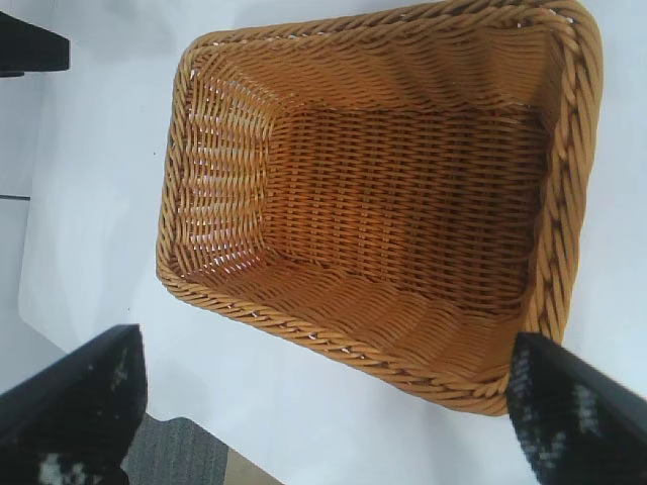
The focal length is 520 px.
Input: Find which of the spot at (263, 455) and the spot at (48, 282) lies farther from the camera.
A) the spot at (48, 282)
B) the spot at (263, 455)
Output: A)
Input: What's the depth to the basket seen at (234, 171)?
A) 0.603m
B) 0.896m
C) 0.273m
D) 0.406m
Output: D)
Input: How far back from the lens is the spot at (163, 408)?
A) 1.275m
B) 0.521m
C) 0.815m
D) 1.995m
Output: B)
